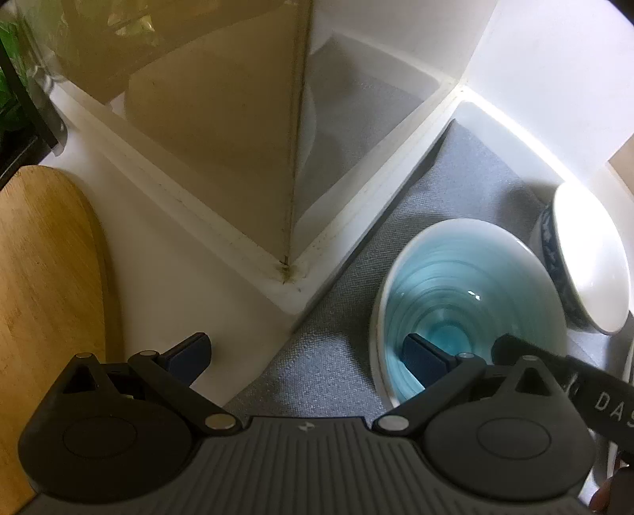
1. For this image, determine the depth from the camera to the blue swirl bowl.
around 159 mm
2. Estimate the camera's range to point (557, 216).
around 137 mm
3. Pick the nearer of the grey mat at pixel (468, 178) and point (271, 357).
point (271, 357)
